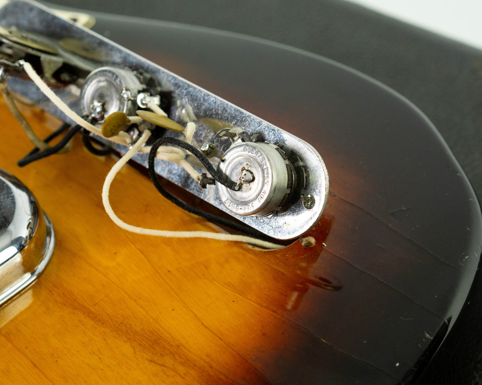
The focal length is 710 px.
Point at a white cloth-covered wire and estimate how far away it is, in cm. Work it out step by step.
Pixel: (166, 232)
Opposite edges: (106, 179), (277, 248)
Span in pixels = sqrt((277 - 106)^2 + (248 - 179)^2) = 184 px
Physical span ≈ 6.2 cm
Distance from the camera = focal length * physical span / span in pixels = 710 * 6.2 / 184 = 23.9 cm
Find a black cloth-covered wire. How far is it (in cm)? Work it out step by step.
Pixel: (212, 174)
Opposite edges: (152, 145), (264, 239)
Span in pixels = sqrt((264 - 152)^2 + (239 - 145)^2) = 146 px
Physical span ≈ 4.9 cm
Distance from the camera = focal length * physical span / span in pixels = 710 * 4.9 / 146 = 23.8 cm
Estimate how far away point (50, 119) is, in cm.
29.1
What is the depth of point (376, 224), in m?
0.238
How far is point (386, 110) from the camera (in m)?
0.271
